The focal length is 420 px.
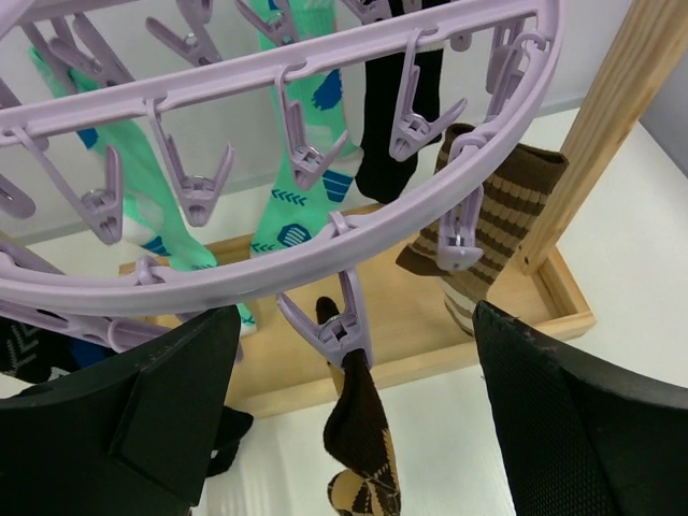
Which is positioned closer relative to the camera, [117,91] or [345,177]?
[117,91]

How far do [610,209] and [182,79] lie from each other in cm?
62.1

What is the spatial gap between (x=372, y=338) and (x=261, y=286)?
1.389 ft

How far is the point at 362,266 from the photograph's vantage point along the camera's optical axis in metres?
0.593

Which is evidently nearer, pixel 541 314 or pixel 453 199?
pixel 453 199

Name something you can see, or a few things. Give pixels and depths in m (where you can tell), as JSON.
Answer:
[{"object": "mint socks", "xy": [296, 206], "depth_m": 0.543}, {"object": "brown argyle sock", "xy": [361, 430]}, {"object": "brown striped sock", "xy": [496, 220], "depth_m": 0.262}, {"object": "black sock", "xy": [397, 97]}]

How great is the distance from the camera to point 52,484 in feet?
0.209

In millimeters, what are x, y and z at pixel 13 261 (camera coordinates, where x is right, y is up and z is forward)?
(-118, -1, 145)

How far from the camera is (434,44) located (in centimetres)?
19.0

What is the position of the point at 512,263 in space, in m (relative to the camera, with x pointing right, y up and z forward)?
(0.222, -0.007, 0.571)

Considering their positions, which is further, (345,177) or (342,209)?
(342,209)

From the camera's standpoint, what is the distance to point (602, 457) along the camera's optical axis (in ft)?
0.228

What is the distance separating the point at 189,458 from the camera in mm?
108

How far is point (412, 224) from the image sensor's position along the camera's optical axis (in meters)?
0.141

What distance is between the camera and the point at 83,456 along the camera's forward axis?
0.067m

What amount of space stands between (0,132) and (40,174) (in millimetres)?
529

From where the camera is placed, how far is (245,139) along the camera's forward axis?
630 millimetres

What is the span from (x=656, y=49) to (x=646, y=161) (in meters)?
0.441
